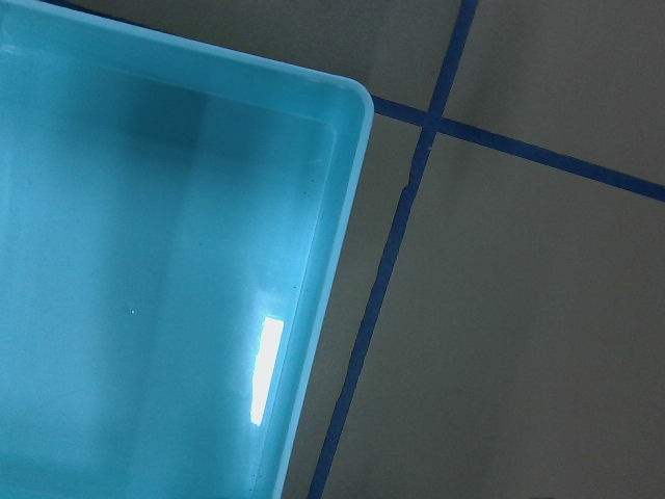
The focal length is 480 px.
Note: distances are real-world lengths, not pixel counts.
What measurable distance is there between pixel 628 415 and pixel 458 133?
9.76 inches

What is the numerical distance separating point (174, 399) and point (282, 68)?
9.58 inches

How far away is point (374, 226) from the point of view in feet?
1.09

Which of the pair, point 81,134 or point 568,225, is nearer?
point 81,134

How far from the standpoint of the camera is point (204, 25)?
30.8 centimetres

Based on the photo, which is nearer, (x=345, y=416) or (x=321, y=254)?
(x=321, y=254)

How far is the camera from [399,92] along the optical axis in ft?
1.05

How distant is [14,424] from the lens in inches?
13.39

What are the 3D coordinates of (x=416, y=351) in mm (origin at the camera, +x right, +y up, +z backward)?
(59, -75, -347)

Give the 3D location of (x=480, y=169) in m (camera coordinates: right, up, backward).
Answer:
(0.100, 0.053, -0.329)

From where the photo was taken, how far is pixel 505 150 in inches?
12.91

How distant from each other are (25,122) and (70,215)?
65 millimetres

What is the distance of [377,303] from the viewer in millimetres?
340

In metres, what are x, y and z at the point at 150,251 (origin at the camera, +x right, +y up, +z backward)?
(-0.124, -0.002, -0.325)

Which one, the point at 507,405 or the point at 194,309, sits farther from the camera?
the point at 507,405

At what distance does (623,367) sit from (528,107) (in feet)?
0.67

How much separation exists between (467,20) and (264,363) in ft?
0.88

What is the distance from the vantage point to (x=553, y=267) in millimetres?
341

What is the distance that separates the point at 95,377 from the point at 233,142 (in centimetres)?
19.1

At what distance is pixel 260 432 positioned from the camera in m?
0.35

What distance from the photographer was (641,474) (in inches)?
14.50
